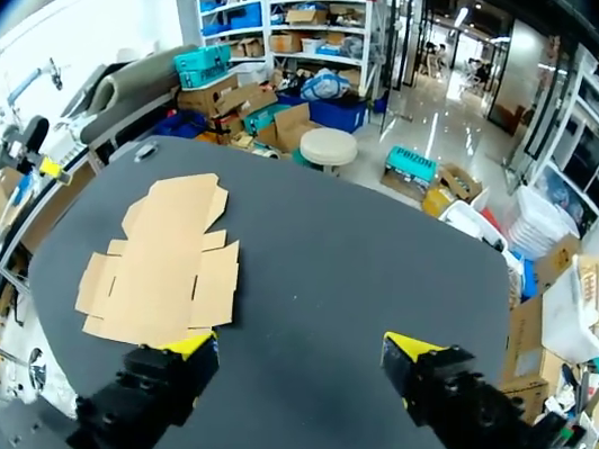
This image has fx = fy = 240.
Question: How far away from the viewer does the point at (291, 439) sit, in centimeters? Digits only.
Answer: 20.4

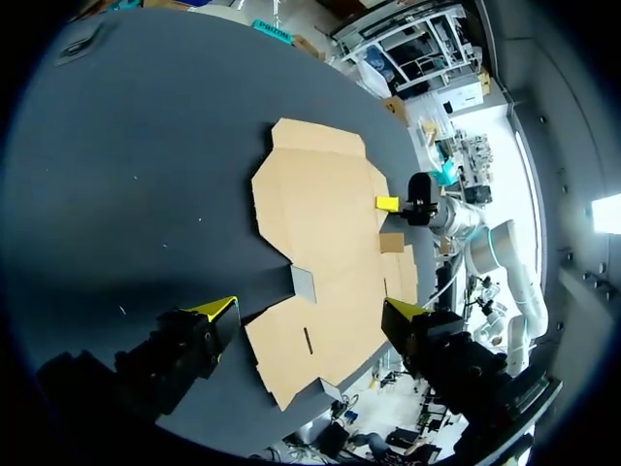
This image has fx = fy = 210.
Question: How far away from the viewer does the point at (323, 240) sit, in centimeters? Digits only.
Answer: 27.9

